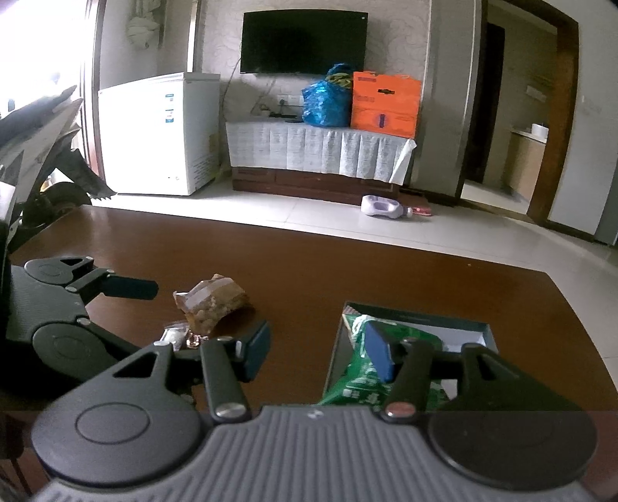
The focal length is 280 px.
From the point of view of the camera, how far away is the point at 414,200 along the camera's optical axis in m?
1.904

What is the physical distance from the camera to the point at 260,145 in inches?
69.15

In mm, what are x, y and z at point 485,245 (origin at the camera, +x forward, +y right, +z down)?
(1550, 1054, -59)

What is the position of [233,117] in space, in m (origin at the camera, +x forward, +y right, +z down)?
(2.072, -0.650, -1.111)

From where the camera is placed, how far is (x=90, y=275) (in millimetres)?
167

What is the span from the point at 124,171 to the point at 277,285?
2.085 metres

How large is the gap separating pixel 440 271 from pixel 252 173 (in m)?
1.685

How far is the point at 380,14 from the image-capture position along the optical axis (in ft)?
4.831

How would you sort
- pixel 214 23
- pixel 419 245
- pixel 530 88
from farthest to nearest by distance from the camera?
pixel 530 88 > pixel 214 23 > pixel 419 245

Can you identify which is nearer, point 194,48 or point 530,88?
point 194,48

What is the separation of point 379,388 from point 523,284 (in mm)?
408

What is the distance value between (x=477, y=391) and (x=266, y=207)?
1.750 m

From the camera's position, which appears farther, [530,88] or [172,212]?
[530,88]

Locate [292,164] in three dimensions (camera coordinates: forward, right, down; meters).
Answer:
(1.794, -0.141, -0.587)

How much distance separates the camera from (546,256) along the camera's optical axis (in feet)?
5.048

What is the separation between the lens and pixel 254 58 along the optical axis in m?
1.737

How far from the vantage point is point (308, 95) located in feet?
5.232

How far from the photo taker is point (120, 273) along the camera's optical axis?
1.227ft

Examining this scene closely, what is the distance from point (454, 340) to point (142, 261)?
1.509 ft

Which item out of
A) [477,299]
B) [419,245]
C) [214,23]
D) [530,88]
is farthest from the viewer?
[530,88]

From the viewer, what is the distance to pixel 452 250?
4.811ft

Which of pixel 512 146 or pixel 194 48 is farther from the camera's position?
pixel 512 146

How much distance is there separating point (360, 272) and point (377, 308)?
0.134 m
